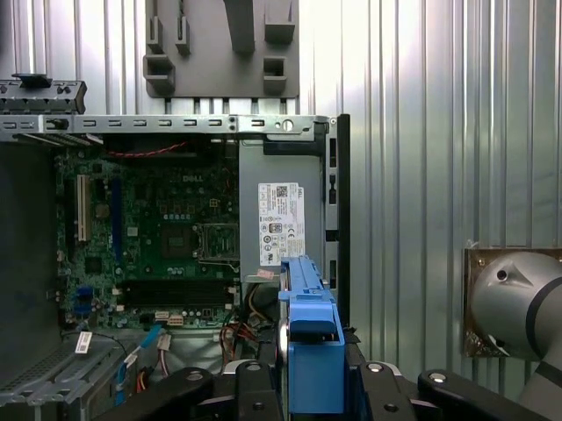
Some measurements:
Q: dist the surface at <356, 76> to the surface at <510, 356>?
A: 441 mm
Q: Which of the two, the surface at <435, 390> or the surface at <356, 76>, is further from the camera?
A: the surface at <356, 76>
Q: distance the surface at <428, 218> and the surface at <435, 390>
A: 431 mm
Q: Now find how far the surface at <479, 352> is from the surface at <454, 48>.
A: 437 mm
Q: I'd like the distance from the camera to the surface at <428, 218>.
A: 494 mm
